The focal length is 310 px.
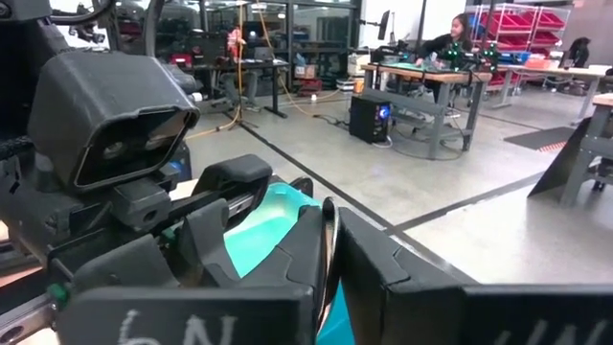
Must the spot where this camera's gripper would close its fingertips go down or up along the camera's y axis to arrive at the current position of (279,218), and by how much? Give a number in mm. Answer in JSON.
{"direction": "down", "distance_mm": 74}

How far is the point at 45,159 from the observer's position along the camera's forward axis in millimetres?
132

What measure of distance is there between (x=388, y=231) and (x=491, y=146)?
2300 mm

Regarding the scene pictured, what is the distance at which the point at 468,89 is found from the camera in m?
3.40

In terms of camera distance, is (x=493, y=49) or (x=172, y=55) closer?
(x=493, y=49)

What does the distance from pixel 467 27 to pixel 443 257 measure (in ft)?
9.05

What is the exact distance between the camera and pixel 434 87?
3.26 m

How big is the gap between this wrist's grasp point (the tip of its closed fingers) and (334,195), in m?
2.35

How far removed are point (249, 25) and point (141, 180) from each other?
177.46 inches

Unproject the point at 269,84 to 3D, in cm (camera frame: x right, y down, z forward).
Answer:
(-55.5, -134.0, 492.4)

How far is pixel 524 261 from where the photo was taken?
1.75m

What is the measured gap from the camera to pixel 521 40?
500.6 centimetres

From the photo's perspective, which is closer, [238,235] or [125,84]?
[125,84]

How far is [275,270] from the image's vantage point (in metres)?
0.06

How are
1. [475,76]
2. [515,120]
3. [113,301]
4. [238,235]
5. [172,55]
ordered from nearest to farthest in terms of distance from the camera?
[113,301], [238,235], [475,76], [172,55], [515,120]

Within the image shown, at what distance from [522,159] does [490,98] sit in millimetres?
2759

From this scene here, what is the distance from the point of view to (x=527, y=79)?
18.557ft

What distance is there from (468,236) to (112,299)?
2.24 m

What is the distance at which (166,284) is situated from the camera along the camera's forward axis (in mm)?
127

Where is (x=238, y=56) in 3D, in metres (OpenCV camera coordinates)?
(-0.851, -1.447, 3.960)

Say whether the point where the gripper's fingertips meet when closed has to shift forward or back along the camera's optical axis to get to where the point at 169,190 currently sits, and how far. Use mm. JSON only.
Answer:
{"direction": "forward", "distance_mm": 51}

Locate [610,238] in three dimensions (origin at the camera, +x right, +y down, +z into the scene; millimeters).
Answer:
(1941, 435, 1957)

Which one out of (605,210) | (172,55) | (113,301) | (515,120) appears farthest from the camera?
(515,120)

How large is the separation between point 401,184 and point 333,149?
981mm

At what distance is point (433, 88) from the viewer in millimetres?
3276

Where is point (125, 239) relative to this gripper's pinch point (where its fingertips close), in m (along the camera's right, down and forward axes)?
(-0.086, 0.011, 0.022)

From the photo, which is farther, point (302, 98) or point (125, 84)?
point (302, 98)
